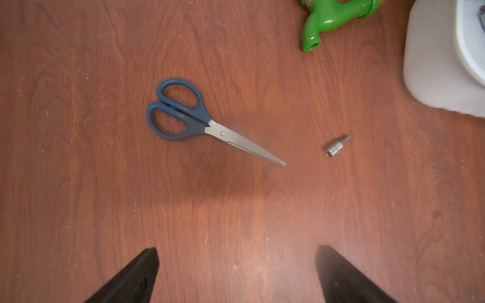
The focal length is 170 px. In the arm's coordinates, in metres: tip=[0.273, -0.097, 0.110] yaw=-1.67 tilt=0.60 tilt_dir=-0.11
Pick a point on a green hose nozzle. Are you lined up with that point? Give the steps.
Green hose nozzle: pixel (332, 14)
Spot straight below the gripper: (238, 214)
Gap right in the picture ≈ 0.108 m
Gap up in the picture ≈ 0.212 m
Picture right, in the arm's axes = (cos(yaw), sin(yaw)) = (cos(-1.67), sin(-1.67)) = (-0.099, -0.995)
Picture up, in the arm's axes = (-sin(yaw), cos(yaw)) = (0.995, -0.099)
Move = gap right × picture right + gap up × picture up = 0.108 × (-0.099, -0.995) + 0.212 × (0.995, -0.099) = (0.200, -0.128) m
Goal = tip + move = (0.273, -0.097) + (0.200, -0.128) = (0.473, -0.225) m
Length of the move = √(0.200² + (-0.128)²) = 0.237 m
Lined up (within 0.02 m)? 0.237 ≥ 0.02, so no
